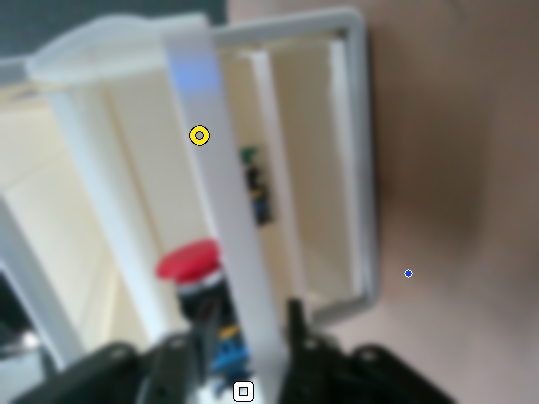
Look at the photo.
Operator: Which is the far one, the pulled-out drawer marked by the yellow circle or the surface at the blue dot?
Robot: The surface at the blue dot
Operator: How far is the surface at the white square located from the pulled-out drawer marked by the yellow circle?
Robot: Approx. 14.0 cm
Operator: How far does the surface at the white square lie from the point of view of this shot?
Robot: Approx. 17.1 cm
